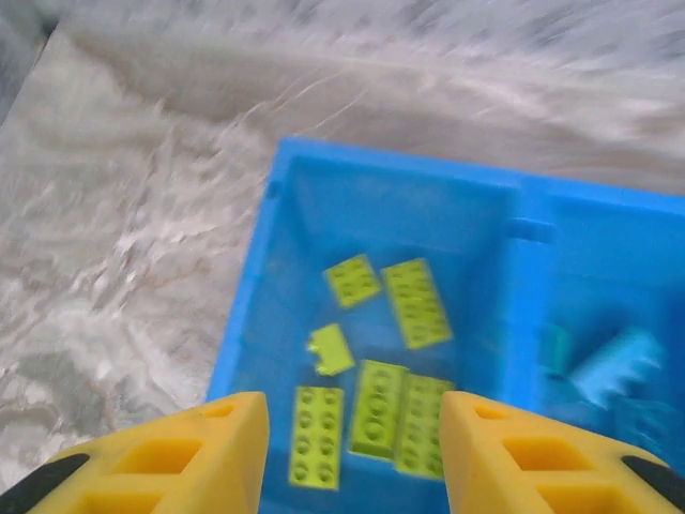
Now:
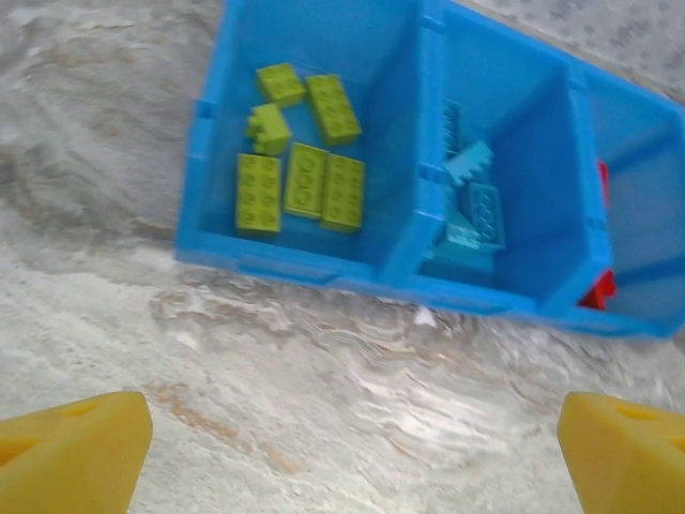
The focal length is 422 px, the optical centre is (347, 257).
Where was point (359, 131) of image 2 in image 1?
[448, 335]
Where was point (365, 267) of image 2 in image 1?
out of view
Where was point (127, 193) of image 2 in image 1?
hidden
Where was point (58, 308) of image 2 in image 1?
out of view
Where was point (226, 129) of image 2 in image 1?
[295, 342]
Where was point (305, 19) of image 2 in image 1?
[378, 212]
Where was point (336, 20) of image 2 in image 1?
[414, 211]
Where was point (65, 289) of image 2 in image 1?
out of view
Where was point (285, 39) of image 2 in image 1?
[362, 226]
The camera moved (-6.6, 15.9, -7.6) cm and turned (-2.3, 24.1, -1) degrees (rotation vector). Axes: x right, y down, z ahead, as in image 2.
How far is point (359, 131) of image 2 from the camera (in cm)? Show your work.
Same point in image 1: (448, 335)
Lens distortion: small
Corrected for the turn = (448, 335) rotated by (2.3, -24.1, 1) degrees = (266, 317)
Parallax in y = 317 - 131 = 186 px
Pixels from centre = 317 - 257 = 60 px
Depth = (focal length · move down - pixels from centre · move ahead) / parallax = (422 · 15.9 - 60 · (-7.6)) / 186 = (6709.8 - (-456)) / 186 = 7165.8 / 186 = 38.5 cm
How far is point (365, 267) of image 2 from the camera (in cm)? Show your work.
Same point in image 1: out of view, so can't triangulate
Depth by eye ≈ 30.6 cm
